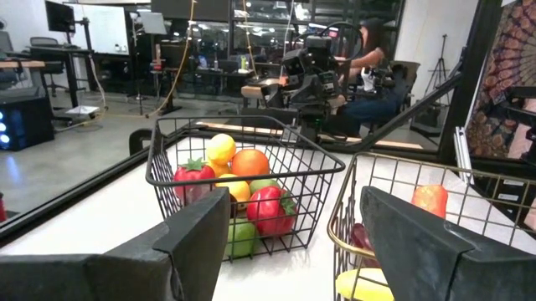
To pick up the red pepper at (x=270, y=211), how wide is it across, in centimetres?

Best guess: 5.7 cm.

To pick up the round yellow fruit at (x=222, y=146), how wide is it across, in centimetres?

Best guess: 5.5 cm.

